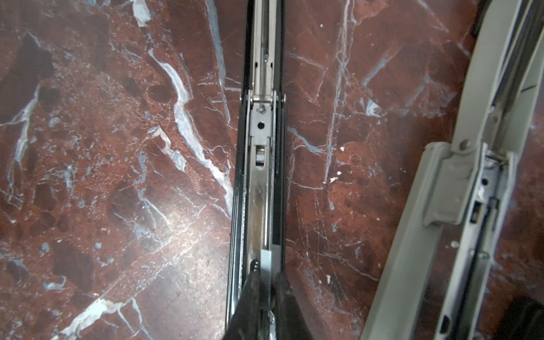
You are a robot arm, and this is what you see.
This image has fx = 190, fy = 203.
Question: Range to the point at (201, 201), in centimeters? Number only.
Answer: 13.1

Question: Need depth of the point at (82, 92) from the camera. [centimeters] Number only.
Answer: 13.9

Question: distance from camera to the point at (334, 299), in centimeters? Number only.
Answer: 12.4

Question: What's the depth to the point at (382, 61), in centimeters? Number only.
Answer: 13.3

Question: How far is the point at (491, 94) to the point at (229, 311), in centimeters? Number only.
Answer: 18.0

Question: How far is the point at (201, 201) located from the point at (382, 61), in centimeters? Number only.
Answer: 15.4

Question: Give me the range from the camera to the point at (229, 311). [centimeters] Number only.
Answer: 11.0

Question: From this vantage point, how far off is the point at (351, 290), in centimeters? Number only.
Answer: 12.4

